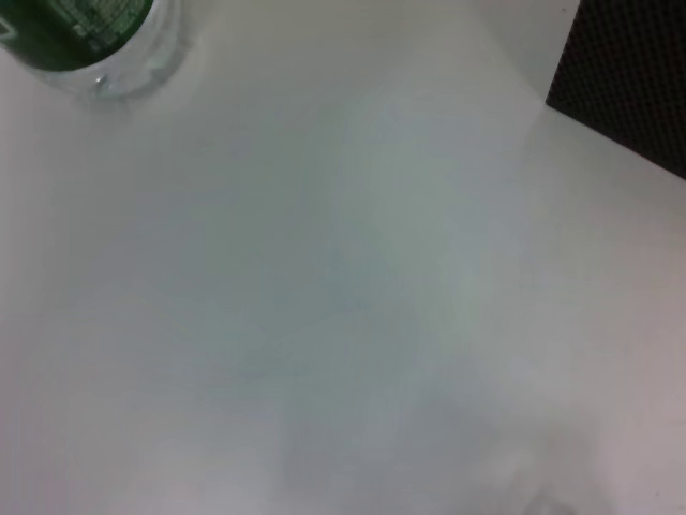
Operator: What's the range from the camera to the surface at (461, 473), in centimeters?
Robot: 19.1 centimeters
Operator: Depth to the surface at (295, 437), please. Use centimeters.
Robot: 20.0 centimeters
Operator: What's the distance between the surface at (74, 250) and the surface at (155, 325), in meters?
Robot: 0.040 meters
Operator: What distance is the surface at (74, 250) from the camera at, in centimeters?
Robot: 22.3 centimeters
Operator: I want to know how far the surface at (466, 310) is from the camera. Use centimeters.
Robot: 20.0 centimeters
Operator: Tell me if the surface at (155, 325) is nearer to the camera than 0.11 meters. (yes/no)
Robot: No
